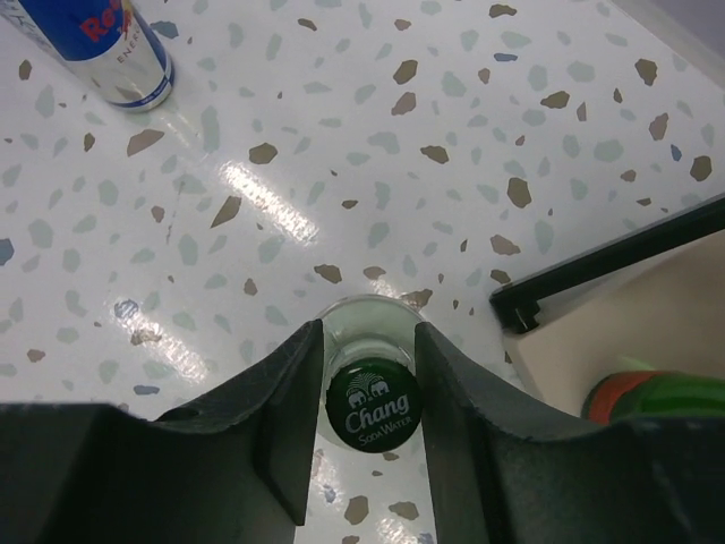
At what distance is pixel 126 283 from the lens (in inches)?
11.37

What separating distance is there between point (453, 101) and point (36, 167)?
282 millimetres

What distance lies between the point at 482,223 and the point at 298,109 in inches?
5.74

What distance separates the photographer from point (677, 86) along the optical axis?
311 mm

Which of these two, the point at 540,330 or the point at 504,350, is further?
the point at 504,350

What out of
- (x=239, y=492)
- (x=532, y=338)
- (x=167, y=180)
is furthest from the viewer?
(x=167, y=180)

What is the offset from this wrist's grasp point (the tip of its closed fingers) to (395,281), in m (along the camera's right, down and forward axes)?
(0.017, -0.016, 0.146)

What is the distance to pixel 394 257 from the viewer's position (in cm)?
29.6

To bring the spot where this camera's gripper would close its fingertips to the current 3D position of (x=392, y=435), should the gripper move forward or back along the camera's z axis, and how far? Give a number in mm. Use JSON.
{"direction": "back", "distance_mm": 26}

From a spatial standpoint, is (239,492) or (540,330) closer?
(239,492)

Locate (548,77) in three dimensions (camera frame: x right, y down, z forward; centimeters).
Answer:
(12.4, -14.0, 30.8)

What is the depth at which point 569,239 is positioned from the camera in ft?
0.987

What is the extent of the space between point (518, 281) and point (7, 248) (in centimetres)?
33.0

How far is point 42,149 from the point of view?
292mm

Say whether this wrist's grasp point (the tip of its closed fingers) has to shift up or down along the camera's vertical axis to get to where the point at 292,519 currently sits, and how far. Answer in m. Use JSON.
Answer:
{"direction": "down", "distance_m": 0.035}

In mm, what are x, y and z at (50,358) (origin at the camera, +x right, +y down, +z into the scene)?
(-207, 51, 284)

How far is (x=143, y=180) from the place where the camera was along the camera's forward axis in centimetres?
29.3

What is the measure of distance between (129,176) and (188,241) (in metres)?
0.060

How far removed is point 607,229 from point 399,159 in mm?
150

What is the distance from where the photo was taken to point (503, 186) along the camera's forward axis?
302 mm

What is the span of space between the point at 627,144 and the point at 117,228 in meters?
0.350

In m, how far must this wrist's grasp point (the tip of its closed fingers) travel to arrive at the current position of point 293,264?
0.155

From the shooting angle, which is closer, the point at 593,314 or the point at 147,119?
the point at 593,314

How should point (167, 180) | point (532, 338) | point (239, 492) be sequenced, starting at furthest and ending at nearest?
point (167, 180), point (532, 338), point (239, 492)

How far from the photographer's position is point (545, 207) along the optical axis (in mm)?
302

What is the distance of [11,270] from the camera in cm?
28.7

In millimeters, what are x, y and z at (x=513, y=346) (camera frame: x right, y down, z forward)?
(87, 41, 274)
